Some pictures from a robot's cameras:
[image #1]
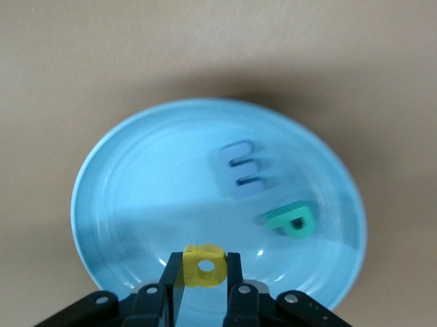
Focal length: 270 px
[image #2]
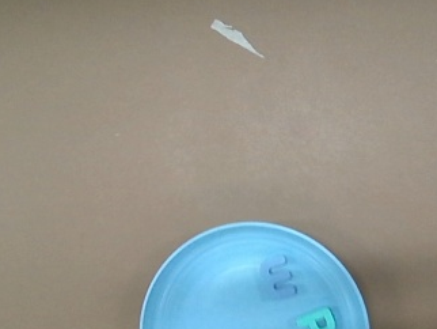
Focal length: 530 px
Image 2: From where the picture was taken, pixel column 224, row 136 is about 472 mm away.
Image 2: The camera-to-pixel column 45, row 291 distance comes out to 491 mm.
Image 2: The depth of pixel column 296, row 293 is 446 mm.
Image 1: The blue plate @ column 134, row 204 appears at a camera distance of 198 mm.
